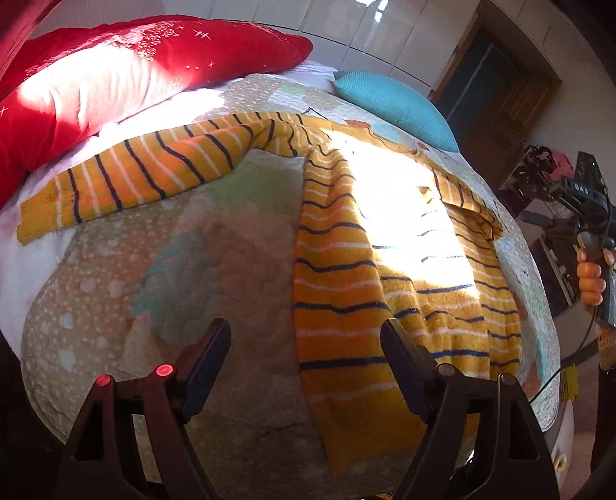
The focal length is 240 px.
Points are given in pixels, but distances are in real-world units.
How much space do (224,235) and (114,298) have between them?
0.10 m

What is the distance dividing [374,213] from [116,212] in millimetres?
270

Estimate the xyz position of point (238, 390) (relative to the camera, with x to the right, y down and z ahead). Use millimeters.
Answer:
(-39, 78, 120)

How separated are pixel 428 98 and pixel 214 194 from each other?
2.95m

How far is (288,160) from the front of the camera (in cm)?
29.0

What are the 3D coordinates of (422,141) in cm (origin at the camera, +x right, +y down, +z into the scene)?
(34.2, -34.2, 57.5)

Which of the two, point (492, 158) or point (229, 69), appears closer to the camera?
point (229, 69)

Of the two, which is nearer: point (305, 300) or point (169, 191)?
point (305, 300)

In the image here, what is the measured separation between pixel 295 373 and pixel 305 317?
3.8 cm

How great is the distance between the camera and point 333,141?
338 mm

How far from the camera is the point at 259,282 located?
0.558ft

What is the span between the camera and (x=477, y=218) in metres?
0.37

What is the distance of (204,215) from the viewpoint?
19.1 cm

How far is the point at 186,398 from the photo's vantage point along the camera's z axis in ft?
0.20

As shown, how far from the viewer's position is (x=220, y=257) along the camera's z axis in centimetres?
17.1

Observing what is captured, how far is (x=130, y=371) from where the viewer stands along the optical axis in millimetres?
99

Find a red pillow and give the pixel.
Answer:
[115, 77]

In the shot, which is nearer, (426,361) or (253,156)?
(426,361)
